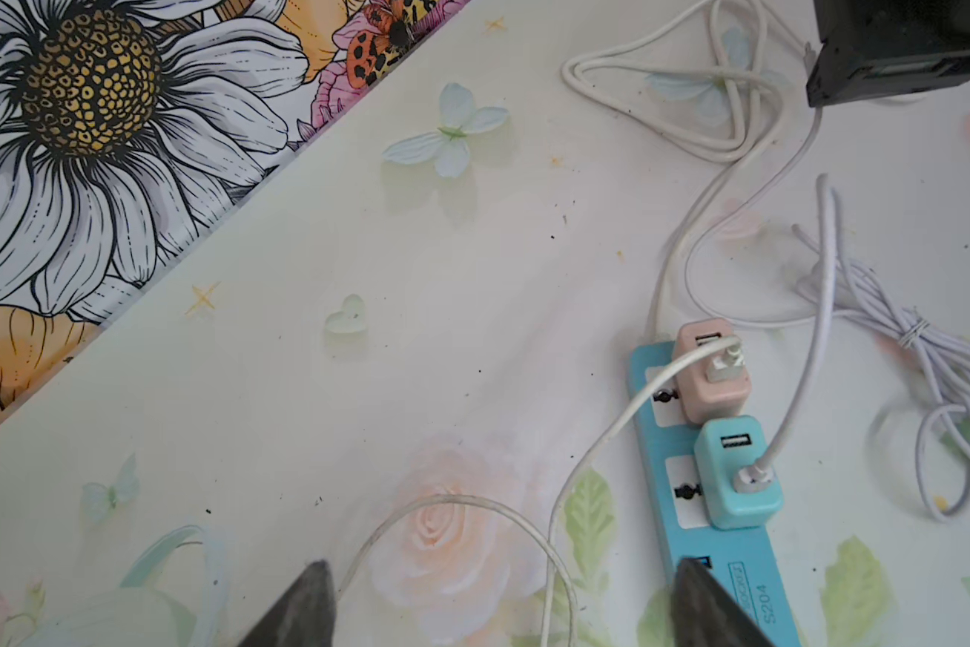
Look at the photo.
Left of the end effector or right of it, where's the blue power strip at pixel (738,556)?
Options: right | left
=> right
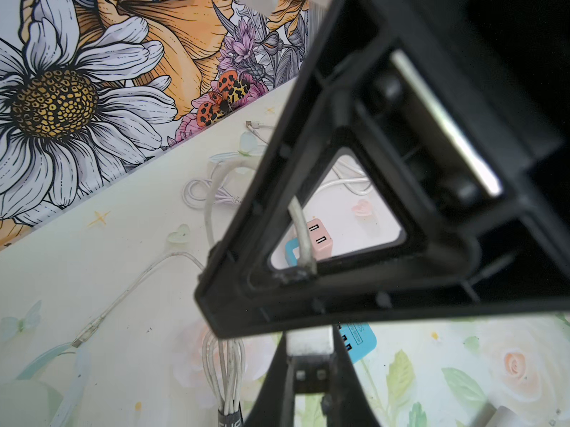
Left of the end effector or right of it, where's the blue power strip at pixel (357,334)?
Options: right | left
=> right
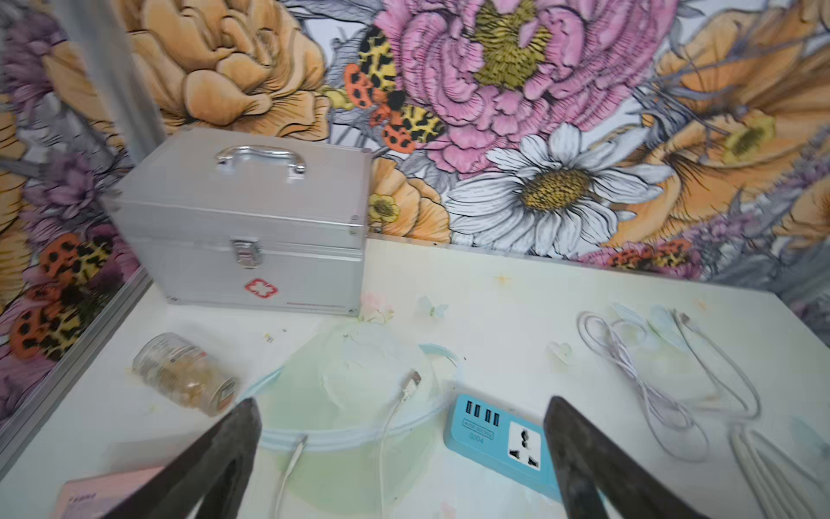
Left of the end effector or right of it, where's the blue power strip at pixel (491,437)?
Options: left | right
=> right
